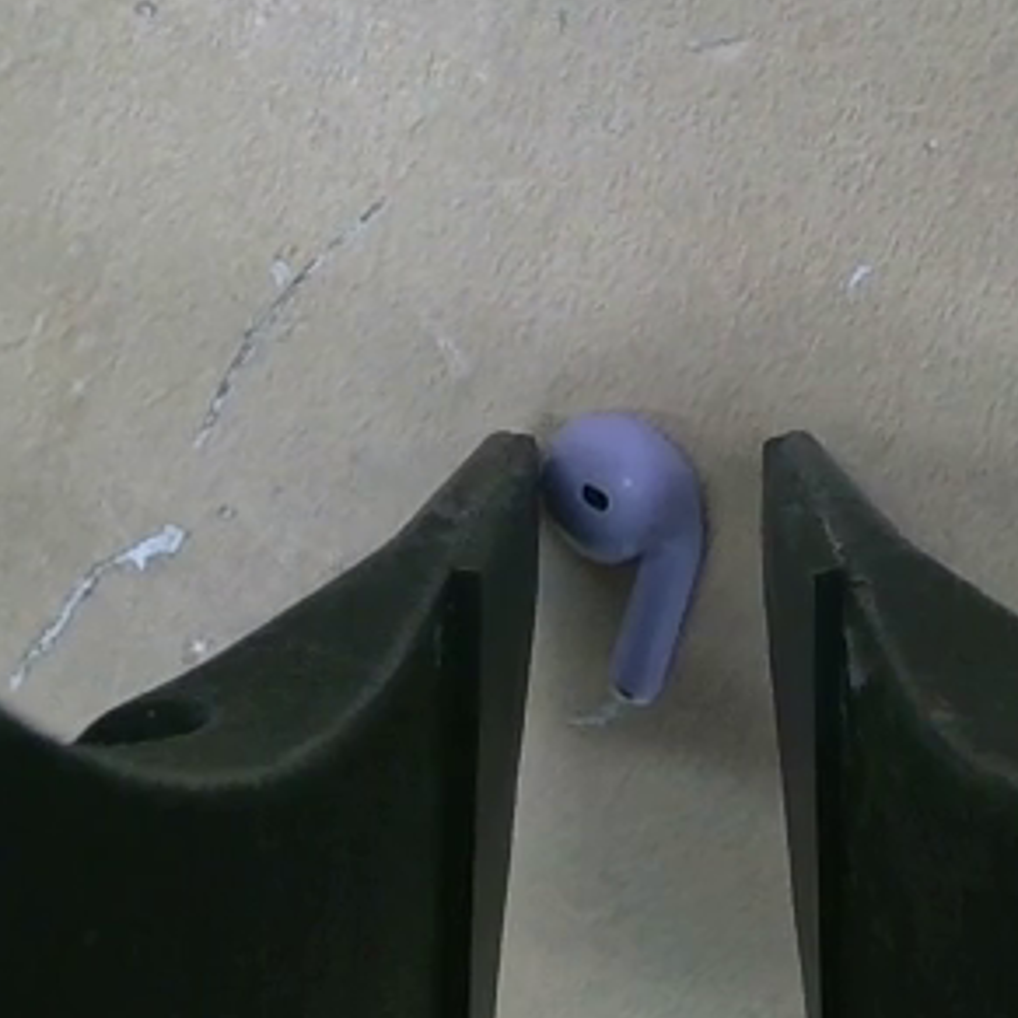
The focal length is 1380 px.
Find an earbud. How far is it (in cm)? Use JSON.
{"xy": [624, 502], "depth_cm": 14.7}
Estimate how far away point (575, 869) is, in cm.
16.3
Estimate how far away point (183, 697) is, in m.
0.079
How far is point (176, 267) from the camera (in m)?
0.155
